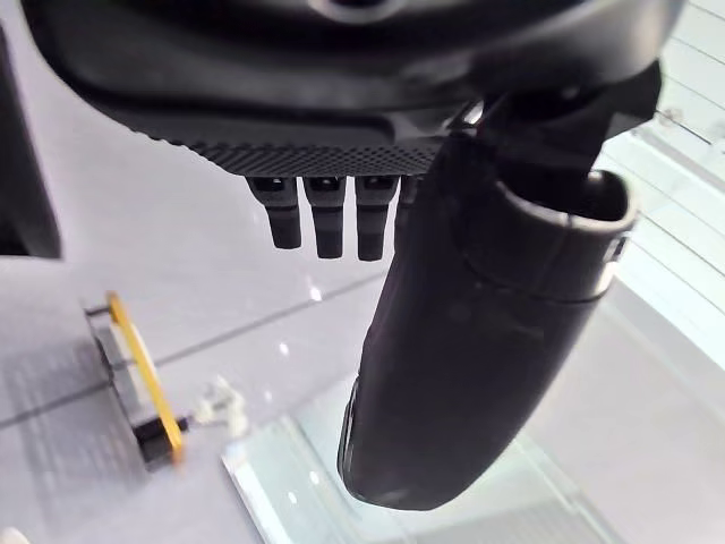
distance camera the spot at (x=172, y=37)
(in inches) Approx. 1.6 inches.
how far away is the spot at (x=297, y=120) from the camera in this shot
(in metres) Approx. 0.052 metres.
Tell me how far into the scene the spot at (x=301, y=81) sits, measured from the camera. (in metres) Approx. 0.046 metres.
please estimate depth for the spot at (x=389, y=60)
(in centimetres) Approx. 4.3 centimetres.
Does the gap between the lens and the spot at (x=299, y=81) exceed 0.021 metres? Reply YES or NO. YES.
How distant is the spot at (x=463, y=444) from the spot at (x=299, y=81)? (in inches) Approx. 2.5 inches.
